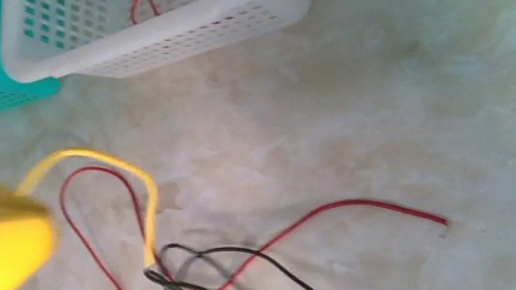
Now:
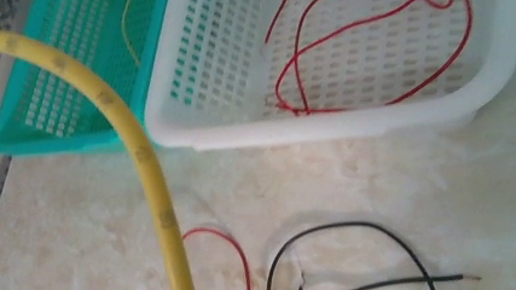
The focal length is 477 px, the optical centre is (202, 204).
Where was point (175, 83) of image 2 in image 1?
[28, 21]
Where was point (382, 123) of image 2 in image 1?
[213, 10]
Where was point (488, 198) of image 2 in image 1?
[331, 80]
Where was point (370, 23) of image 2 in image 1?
out of view
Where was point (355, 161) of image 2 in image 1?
[216, 72]
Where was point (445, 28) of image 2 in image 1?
out of view
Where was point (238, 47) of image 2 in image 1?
out of view
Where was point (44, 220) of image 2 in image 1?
out of view
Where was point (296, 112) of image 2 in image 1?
hidden
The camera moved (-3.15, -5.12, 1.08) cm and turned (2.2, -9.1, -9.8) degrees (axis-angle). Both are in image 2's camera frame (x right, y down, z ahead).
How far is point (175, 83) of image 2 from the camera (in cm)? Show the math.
In image 1: (28, 21)
Lens distortion: small
With the camera's turn undone = (28, 21) rotated by (-2.2, 9.1, 9.8) degrees = (141, 29)
Shift in y = 29 - 83 = -54 px
Pixels from centre = 29 - 204 = -175 px
Depth = (focal length * move down - pixels from centre * move ahead) / shift = (477 * (-5.12) - (-175) * 1.08) / (-54) = (-2442.24 - (-189)) / (-54) = -2253.24 / (-54) = 41.7 cm
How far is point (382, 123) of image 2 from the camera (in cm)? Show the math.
In image 1: (213, 10)
Lens distortion: small
With the camera's turn undone = (213, 10) rotated by (-2.2, 9.1, 9.8) degrees = (320, 38)
Shift in y = 38 - 123 = -85 px
Pixels from centre = 38 - 204 = -166 px
Depth = (focal length * move down - pixels from centre * move ahead) / shift = (477 * (-5.12) - (-166) * 1.08) / (-85) = (-2442.24 - (-179.28)) / (-85) = -2262.96 / (-85) = 26.6 cm
